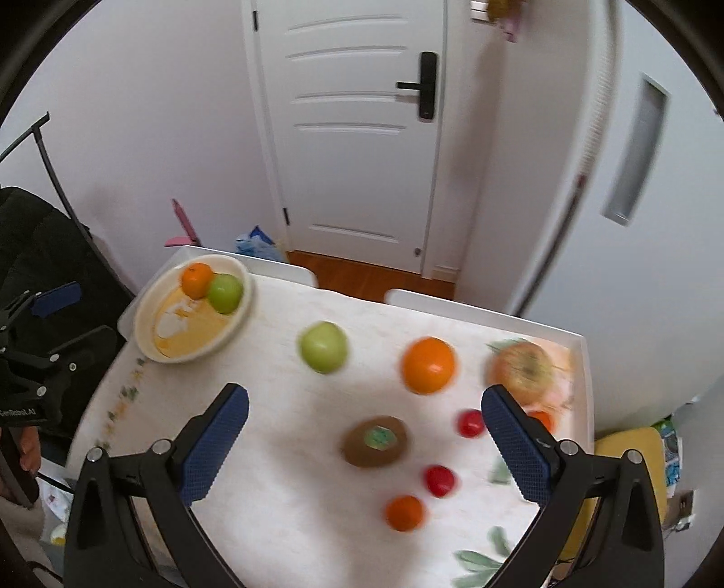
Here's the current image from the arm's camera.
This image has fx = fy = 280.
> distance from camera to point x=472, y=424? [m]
0.240 m.
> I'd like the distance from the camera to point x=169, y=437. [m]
0.246 m.
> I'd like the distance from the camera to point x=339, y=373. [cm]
30.8 cm.
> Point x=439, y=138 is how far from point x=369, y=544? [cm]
114.3 cm.
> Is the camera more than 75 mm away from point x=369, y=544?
Yes.
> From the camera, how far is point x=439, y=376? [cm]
25.9 cm.
